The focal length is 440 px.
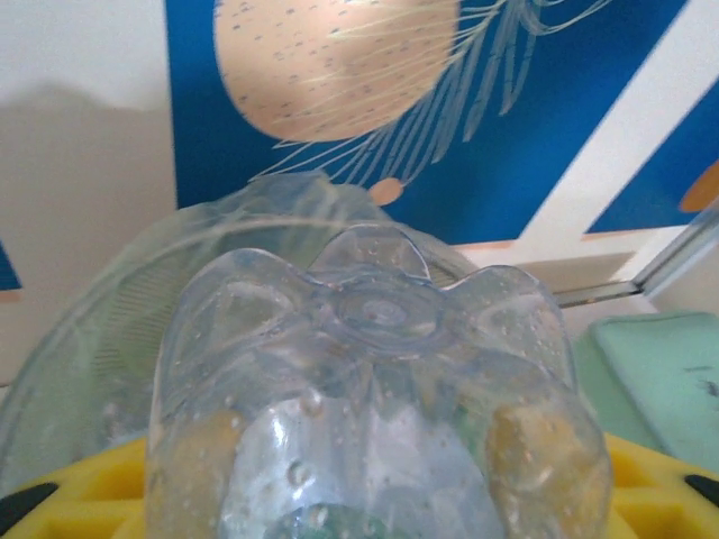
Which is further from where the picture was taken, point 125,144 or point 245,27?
point 125,144

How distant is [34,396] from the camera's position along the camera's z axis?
0.18 metres

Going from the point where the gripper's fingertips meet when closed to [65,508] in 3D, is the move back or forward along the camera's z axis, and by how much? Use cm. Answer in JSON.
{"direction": "back", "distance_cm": 3.5}

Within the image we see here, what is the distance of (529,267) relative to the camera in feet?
2.14

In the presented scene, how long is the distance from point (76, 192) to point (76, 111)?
0.07 m

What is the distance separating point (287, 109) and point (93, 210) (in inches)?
6.45

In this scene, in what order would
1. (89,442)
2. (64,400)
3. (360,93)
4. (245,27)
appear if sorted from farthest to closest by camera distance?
(360,93) > (245,27) > (89,442) > (64,400)

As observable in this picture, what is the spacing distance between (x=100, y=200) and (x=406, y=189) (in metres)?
0.26

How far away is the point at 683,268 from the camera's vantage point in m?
0.78

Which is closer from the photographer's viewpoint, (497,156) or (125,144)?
(125,144)

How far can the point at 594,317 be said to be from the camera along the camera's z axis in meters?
0.72

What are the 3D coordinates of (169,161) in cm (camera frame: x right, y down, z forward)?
(-14.0, -7.9, 32.2)

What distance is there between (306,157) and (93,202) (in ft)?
0.54

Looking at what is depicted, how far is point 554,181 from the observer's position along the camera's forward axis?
51.1cm

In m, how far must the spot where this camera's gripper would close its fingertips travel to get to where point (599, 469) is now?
0.04

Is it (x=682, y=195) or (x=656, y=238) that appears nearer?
(x=682, y=195)

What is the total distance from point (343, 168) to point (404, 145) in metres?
0.06

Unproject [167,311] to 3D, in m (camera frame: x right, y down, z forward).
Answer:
(-0.112, 0.025, 0.256)

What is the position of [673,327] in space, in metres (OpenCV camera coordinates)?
(0.430, 0.080, 0.601)

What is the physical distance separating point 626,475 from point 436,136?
0.36 m

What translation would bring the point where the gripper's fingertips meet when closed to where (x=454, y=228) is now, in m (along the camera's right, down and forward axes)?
(0.108, -0.082, 0.419)

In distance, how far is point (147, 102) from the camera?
28.4cm

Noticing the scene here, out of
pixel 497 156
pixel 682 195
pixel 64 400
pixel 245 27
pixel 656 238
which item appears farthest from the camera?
pixel 656 238

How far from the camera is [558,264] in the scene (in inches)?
26.67

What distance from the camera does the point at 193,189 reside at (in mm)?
349

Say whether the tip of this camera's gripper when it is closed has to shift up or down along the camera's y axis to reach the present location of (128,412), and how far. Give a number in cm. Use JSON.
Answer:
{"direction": "down", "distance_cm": 4.5}

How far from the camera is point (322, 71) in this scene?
0.31 meters
